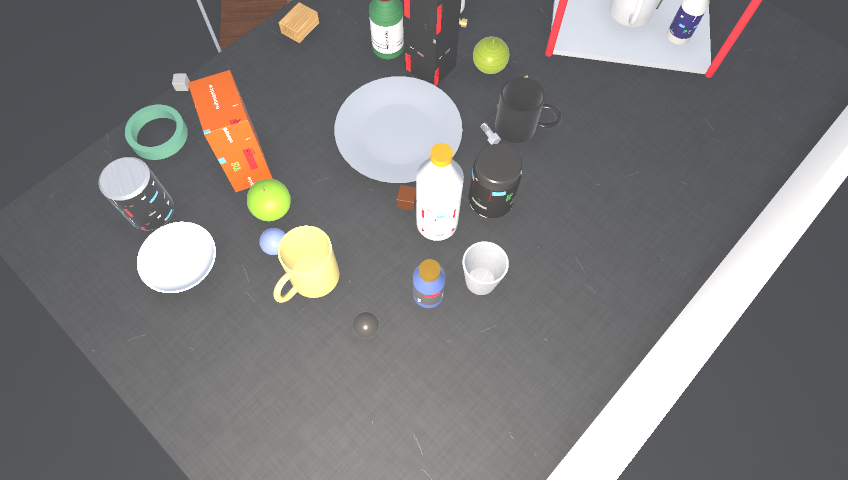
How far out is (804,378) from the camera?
1746 millimetres

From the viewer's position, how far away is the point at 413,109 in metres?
1.099

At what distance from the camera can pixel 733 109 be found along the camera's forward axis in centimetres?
111.1

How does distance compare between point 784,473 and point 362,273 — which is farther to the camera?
point 784,473

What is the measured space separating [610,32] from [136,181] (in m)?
0.869

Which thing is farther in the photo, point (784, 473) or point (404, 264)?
point (784, 473)

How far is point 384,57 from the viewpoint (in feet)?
3.762

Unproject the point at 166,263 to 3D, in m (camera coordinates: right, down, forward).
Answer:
(-0.403, 0.037, 0.973)

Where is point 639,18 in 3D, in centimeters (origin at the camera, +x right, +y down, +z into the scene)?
(40.0, -41.2, 115.4)

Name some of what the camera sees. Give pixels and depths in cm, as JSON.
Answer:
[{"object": "block", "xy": [299, 22], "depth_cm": 114.6}, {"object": "box", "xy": [229, 129], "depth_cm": 88.9}]

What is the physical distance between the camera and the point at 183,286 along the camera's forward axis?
94.8 centimetres

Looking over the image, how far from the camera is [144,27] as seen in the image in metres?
2.252

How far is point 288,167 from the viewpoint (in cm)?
105.2

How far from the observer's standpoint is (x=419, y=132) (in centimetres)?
107.9

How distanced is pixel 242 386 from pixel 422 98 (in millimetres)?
568

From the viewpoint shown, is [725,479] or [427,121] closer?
[427,121]

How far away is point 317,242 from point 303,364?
0.598 ft

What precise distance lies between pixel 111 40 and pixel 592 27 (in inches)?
71.27
